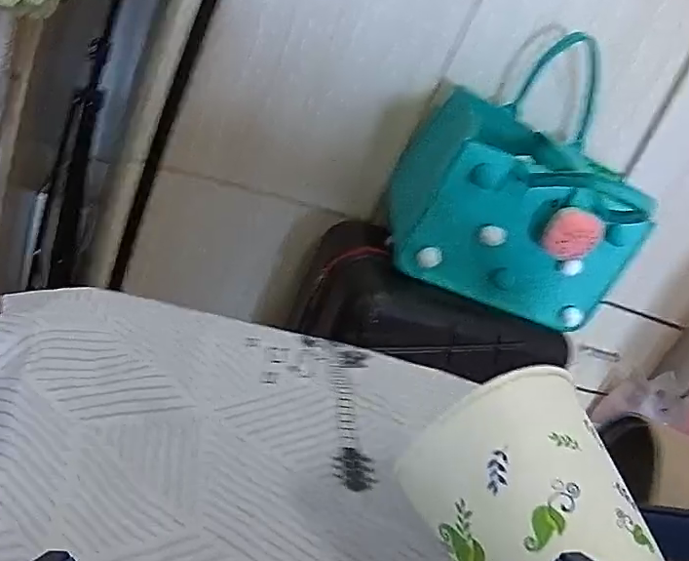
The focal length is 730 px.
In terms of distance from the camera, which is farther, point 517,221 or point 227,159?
point 227,159

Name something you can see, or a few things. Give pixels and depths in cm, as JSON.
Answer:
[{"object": "black suitcase", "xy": [416, 319], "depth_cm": 85.0}, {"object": "teal handbag", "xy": [514, 217], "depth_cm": 82.4}]

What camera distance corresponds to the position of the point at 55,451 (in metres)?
0.239

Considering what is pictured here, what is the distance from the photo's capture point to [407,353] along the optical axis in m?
0.866

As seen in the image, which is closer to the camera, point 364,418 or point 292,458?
point 292,458

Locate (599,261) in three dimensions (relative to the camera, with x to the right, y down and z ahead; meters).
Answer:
(0.318, -0.030, 0.872)

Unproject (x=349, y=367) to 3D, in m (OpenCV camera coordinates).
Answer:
(0.002, 0.043, 0.363)

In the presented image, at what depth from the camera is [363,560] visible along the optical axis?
10.33 inches

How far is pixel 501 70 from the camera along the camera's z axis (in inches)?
36.70

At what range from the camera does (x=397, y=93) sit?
0.924 metres

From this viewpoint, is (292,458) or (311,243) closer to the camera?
(292,458)

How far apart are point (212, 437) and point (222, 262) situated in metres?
0.739

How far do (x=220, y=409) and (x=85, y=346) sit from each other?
63mm

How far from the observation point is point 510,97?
946mm

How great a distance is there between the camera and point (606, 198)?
0.816 metres

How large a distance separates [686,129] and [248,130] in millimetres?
665

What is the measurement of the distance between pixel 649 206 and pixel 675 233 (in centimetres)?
39.8

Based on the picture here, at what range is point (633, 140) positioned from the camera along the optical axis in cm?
102.7
